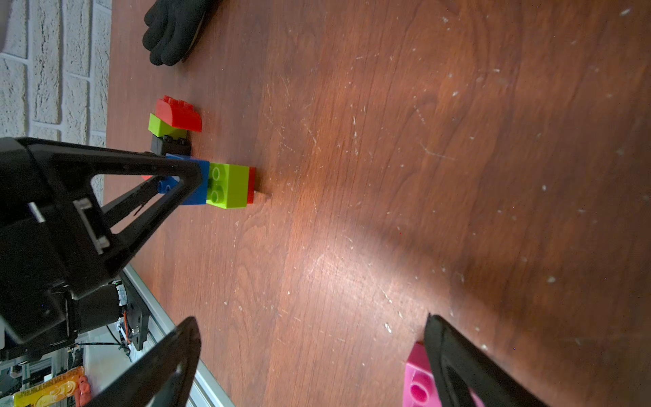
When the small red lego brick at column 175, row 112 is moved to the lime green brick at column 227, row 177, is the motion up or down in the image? Down.
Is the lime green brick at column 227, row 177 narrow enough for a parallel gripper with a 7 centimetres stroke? Yes.
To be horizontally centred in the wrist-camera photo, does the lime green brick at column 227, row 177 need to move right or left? Right.
